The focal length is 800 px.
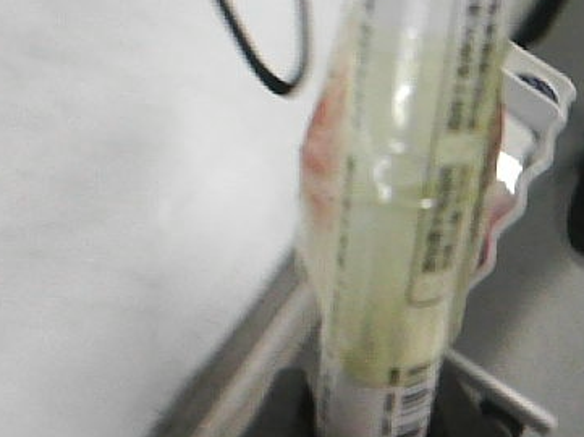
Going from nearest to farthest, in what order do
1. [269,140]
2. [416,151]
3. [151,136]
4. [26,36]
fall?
1. [416,151]
2. [26,36]
3. [151,136]
4. [269,140]

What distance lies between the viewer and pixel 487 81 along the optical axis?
0.08 metres

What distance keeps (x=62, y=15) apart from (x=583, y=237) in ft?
4.02

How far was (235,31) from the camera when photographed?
0.18 metres

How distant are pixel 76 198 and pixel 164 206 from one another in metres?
0.02

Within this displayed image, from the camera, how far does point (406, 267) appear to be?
8.8 centimetres

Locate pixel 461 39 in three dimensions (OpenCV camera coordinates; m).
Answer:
(0.016, -0.017, 0.074)

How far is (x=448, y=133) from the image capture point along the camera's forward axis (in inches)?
3.15

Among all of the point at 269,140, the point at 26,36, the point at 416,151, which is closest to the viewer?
the point at 416,151

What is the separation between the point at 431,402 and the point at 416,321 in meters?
0.01

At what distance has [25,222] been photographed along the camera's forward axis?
15.1 cm

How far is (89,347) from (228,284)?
0.04 meters

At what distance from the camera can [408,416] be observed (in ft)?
0.32

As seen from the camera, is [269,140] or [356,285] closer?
[356,285]

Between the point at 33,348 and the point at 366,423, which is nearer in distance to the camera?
the point at 366,423

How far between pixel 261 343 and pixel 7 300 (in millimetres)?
61

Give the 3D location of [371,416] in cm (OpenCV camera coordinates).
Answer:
(1.0, 2.4, 9.7)

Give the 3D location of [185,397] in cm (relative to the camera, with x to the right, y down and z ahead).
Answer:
(-2.3, 3.9, 17.9)

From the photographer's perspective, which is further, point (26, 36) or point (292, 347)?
point (292, 347)

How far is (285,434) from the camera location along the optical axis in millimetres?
92

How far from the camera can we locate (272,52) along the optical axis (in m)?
0.19

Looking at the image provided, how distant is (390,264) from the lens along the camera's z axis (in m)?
0.09
